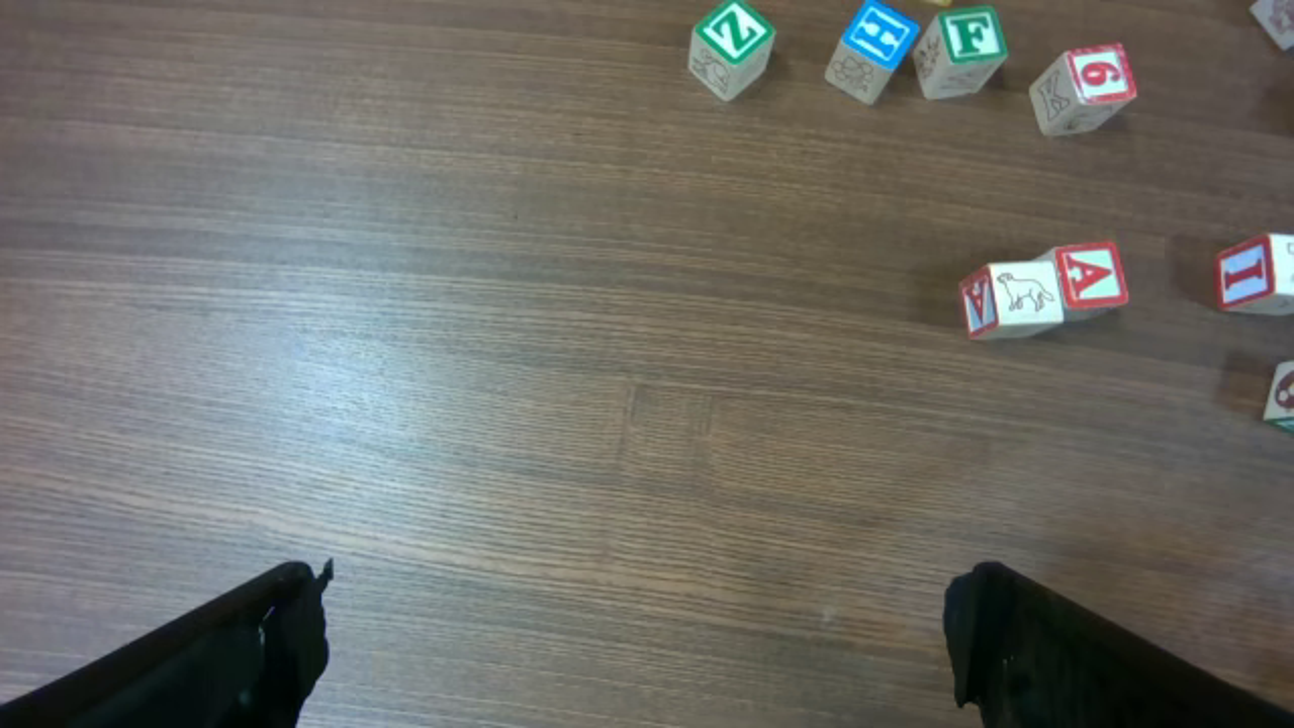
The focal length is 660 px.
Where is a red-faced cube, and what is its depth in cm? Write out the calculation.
Position in the image: (1256, 263)
Edges: (1254, 239), (1254, 312)
Size in the image = 312 - 239 = 73 px
Actual size ≈ 3.4 cm
Depth = focal length · actual size / size in the image = 660 · 3.4 / 73 = 30.7 cm
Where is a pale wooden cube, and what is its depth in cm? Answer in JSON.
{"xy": [1013, 310], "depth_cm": 28.9}
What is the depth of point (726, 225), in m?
0.33
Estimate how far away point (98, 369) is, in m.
0.31
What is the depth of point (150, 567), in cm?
29.5
